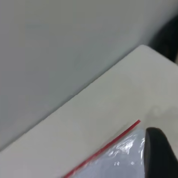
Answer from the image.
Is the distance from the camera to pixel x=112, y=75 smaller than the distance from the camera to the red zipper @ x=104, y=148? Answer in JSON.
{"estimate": false}

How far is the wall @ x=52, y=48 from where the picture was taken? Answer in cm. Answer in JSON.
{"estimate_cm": 48.1}

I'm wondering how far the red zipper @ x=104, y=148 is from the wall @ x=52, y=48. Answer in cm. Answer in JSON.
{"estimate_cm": 31.4}

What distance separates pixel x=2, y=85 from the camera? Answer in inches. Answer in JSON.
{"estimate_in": 17.8}

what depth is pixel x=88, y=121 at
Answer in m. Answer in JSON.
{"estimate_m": 0.677}

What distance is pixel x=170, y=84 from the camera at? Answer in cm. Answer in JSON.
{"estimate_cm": 76.2}

